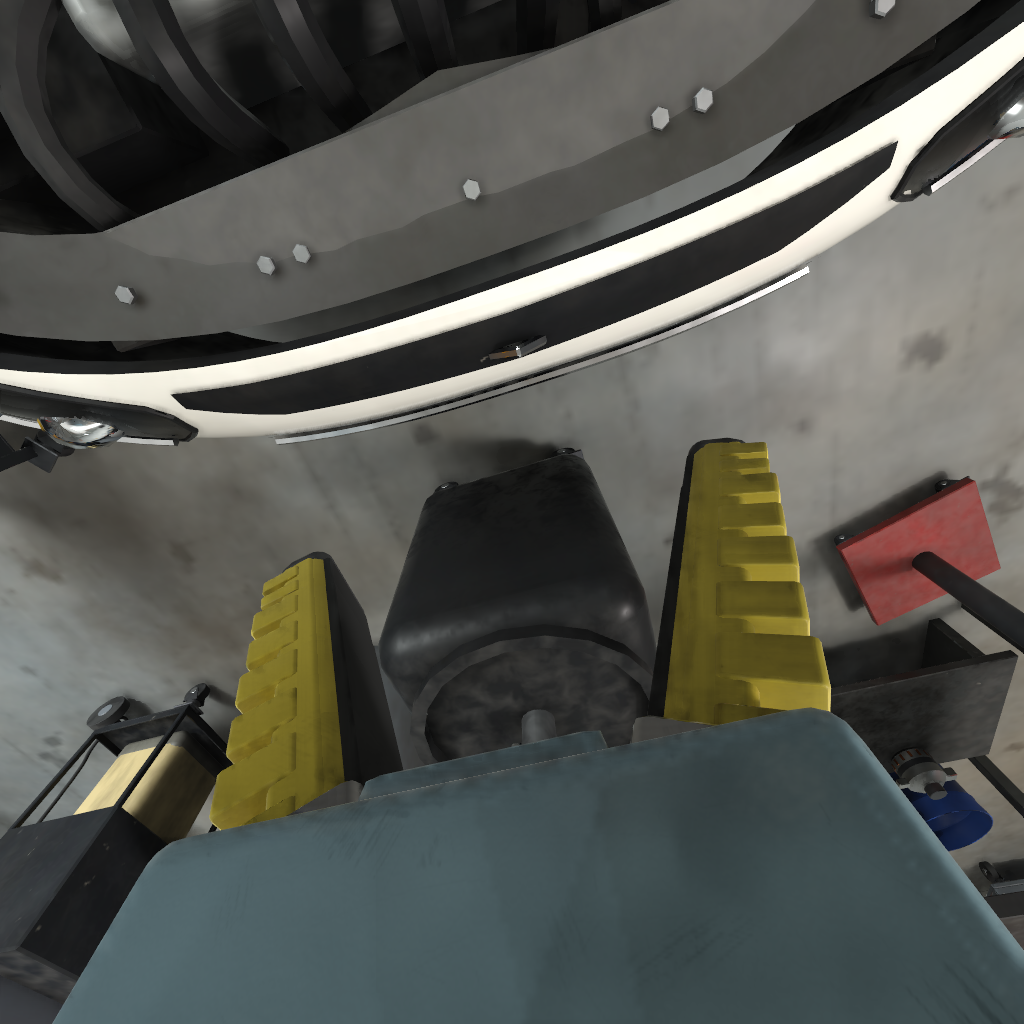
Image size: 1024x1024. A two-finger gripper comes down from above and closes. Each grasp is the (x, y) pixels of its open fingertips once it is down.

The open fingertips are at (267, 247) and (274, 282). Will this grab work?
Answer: Yes

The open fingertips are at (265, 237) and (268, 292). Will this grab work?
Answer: Yes

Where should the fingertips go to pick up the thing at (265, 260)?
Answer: [[262, 243], [270, 286]]

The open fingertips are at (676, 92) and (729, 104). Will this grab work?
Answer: Yes

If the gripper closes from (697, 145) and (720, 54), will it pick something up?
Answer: No

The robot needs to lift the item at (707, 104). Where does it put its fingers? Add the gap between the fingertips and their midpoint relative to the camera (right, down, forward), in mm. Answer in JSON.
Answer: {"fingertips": [[673, 96], [731, 102]], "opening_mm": 53, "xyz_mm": [170, -368, 408]}

